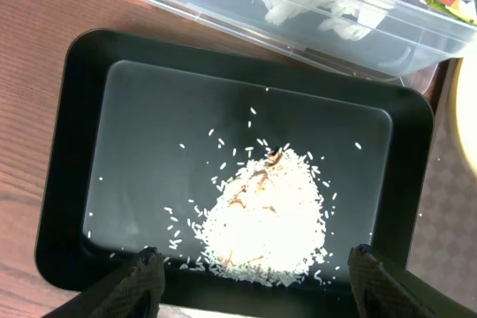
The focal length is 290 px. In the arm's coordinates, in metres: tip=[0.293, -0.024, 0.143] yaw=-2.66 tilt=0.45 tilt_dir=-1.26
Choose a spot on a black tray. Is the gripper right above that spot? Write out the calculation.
Black tray: at (74, 159)
Going straight down, the gripper lands at: (238, 197)
Error right in the picture ≈ -0.126 m
Error up in the picture ≈ 0.032 m
Picture right, in the arm's axes = (cos(yaw), sin(yaw)) = (cos(-2.66), sin(-2.66)) = (-0.886, -0.463)
Picture up, in the arm's axes = (-sin(yaw), cos(yaw)) = (0.463, -0.886)
Move = error right × picture right + error up × picture up = -0.126 × (-0.886, -0.463) + 0.032 × (0.463, -0.886) = (0.126, 0.030) m
New position = tip + move = (0.293, -0.024) + (0.126, 0.030) = (0.419, 0.006) m
Length of the move = √(0.126² + 0.030²) = 0.130 m
Lined up (within 0.02 m)? 0.130 ≥ 0.02, so no
